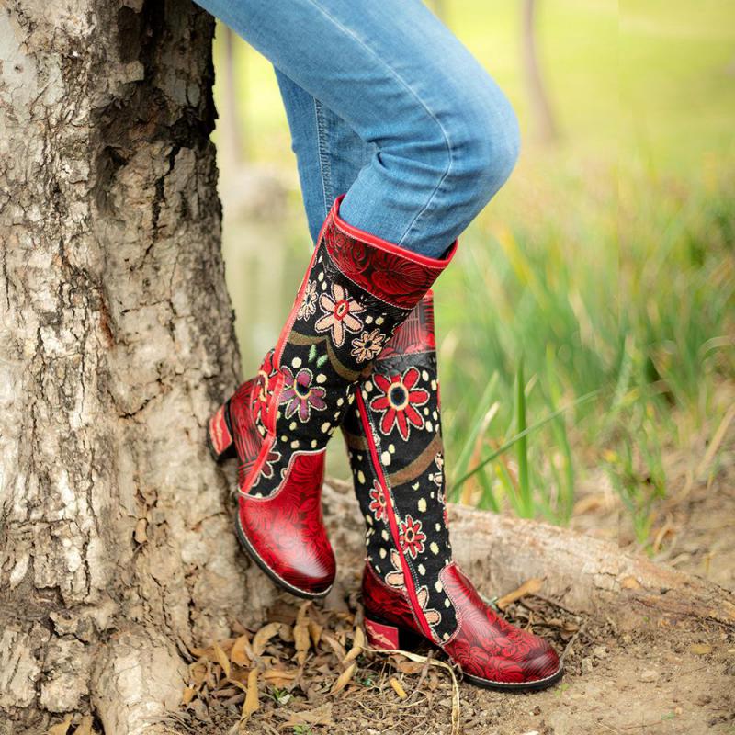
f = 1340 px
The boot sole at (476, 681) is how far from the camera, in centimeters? 151.7 centimeters
